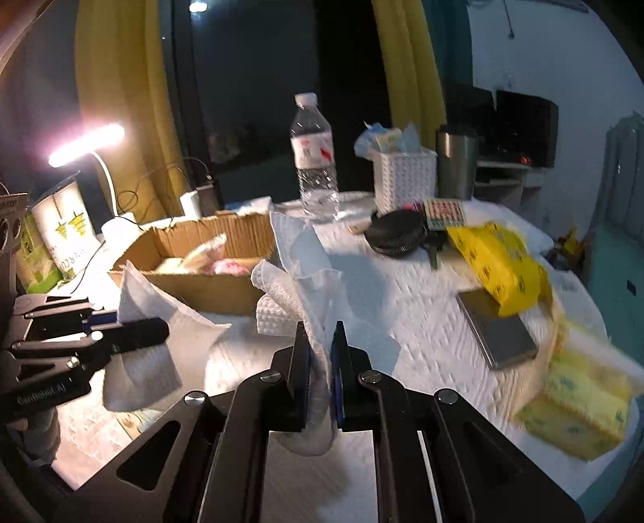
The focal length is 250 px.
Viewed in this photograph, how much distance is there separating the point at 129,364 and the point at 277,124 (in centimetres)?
87.3

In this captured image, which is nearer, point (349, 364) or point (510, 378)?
point (349, 364)

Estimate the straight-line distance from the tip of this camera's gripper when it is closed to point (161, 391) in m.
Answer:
0.13

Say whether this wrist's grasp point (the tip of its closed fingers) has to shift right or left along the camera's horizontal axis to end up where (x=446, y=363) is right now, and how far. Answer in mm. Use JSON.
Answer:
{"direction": "right", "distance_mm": 113}

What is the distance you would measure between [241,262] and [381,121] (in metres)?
0.84

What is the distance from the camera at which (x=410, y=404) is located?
63mm

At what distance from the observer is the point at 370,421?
0.214 feet

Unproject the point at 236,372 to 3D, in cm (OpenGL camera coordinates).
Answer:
(-7.6, -10.2, -20.8)

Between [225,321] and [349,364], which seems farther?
[225,321]

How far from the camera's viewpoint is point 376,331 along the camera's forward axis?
14.2 centimetres

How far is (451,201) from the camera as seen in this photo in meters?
0.35

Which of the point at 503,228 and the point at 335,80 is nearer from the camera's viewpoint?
the point at 503,228

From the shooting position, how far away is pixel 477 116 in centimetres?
105.6

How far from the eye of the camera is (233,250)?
35.6 centimetres

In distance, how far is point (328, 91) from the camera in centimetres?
75.9

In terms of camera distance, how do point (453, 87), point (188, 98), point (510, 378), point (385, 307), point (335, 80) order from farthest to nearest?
1. point (453, 87)
2. point (335, 80)
3. point (188, 98)
4. point (385, 307)
5. point (510, 378)

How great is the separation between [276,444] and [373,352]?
0.11 m

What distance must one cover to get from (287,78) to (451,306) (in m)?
0.88

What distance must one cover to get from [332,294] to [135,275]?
117 mm

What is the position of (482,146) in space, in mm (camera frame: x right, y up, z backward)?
(1032, 732, -1178)

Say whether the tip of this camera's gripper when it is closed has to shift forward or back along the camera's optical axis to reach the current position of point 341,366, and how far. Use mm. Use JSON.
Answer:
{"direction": "back", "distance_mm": 44}

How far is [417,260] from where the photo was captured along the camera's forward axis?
311 millimetres

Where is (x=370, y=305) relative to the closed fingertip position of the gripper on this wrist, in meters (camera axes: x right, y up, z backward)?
(0.055, -0.008, -0.131)

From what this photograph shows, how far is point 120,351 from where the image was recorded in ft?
0.34

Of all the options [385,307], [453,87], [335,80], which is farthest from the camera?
[453,87]

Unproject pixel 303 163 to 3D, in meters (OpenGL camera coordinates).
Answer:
(-0.024, 0.158, -0.370)

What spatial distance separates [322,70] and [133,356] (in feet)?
3.21
